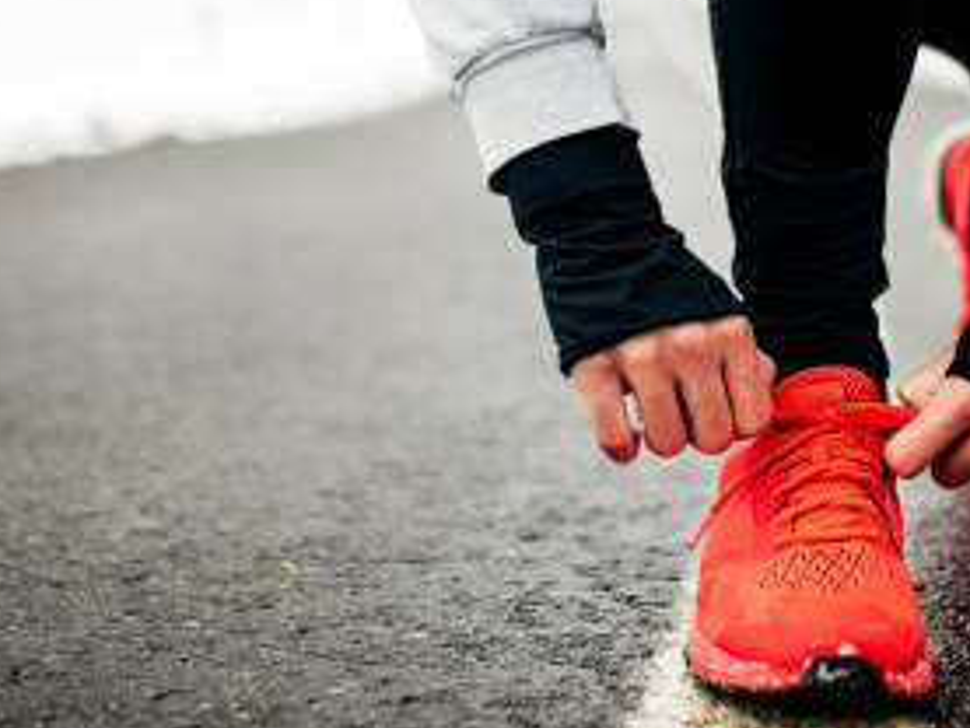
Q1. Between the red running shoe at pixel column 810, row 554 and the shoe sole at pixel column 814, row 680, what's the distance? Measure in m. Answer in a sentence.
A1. In the real scene, the red running shoe at pixel column 810, row 554 and the shoe sole at pixel column 814, row 680 are separated by 0.058 m, point to point.

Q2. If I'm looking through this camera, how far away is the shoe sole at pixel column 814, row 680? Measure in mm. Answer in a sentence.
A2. The estimated depth of the shoe sole at pixel column 814, row 680 from the camera is 788 mm.

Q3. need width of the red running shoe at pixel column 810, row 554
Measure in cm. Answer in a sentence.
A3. The estimated width of the red running shoe at pixel column 810, row 554 is 9.8 cm.

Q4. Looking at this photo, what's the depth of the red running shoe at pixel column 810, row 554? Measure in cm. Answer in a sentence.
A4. From the viewpoint of this photo, the red running shoe at pixel column 810, row 554 is 82.1 cm away.

